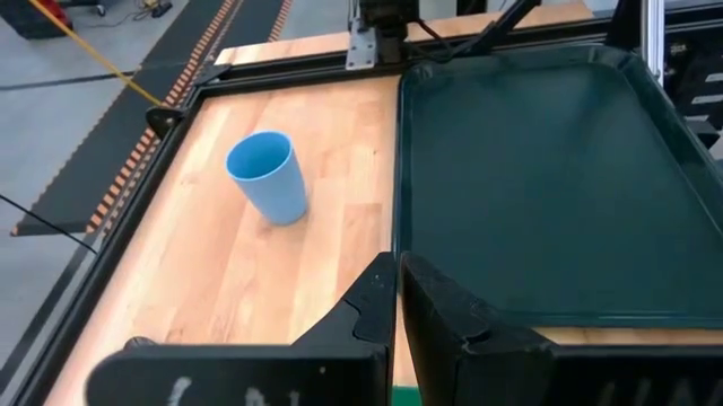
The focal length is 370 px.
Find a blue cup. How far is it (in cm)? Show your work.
Location: (262, 164)
Opposite edges: (251, 134), (282, 225)
Size in pixels = √((282 - 251)² + (225 - 134)²) = 96 px
True size ≈ 11.8 cm
Distance from the camera = focal length × true size / size in pixels = 370 × 11.8 / 96 = 45.5 cm
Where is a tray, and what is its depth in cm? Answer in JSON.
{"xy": [558, 197], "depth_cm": 42.8}
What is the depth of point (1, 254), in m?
1.78
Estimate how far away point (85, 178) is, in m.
2.04
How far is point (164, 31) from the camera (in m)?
3.13
